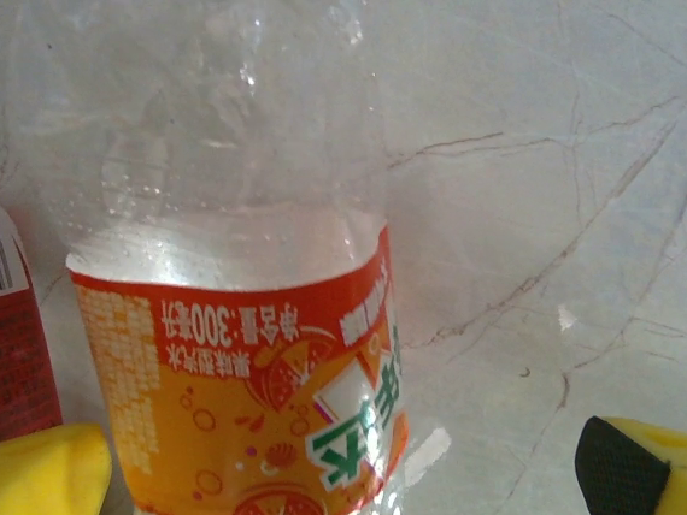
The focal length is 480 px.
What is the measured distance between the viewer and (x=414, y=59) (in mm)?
110

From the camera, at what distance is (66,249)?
120 mm

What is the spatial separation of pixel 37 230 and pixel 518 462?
0.139m

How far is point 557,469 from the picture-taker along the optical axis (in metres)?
0.123

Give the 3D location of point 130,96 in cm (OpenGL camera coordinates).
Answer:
(-5.1, 3.9, -11.4)

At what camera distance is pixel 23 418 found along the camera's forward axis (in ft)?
0.327

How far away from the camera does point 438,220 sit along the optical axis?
0.115m

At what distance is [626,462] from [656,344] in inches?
1.99

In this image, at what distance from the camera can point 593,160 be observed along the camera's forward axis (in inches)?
4.41

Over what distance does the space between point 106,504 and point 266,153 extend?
106 mm

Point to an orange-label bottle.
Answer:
(245, 373)

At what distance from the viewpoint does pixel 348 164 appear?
0.114 m

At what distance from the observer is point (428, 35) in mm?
110

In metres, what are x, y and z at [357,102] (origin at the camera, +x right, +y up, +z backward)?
(0.003, 0.036, -0.112)

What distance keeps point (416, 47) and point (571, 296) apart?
2.78 inches
